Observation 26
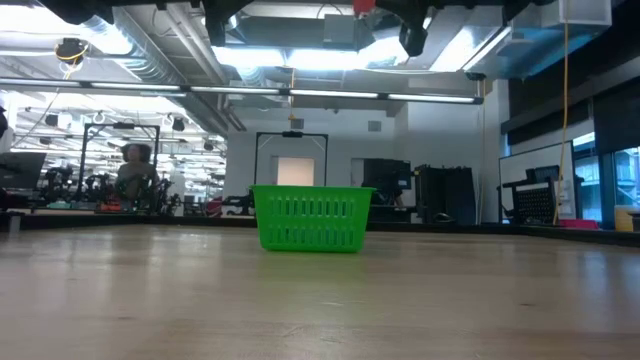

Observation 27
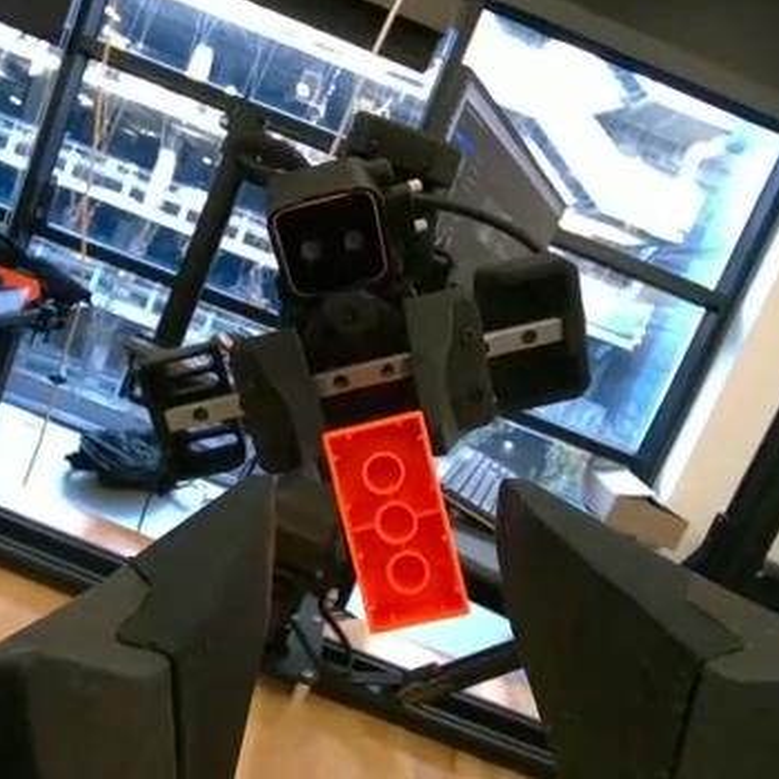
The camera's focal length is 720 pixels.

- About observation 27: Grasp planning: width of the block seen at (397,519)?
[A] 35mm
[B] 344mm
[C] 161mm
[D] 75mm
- A
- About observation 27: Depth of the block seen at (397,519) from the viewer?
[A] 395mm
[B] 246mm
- B
